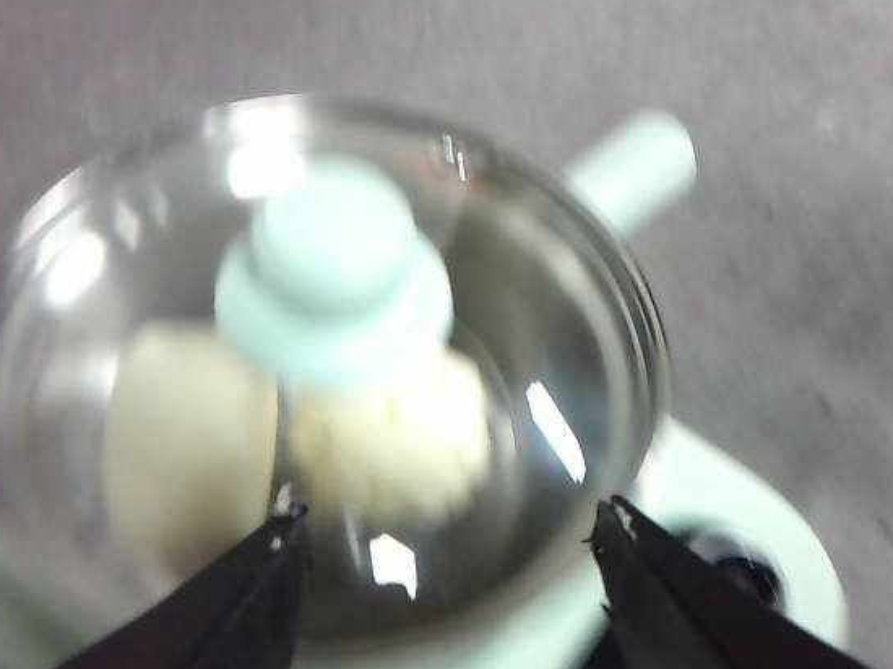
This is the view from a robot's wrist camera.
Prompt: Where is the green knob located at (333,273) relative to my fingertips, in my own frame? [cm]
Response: 2.4 centimeters left, 3.6 centimeters up, 2.8 centimeters forward

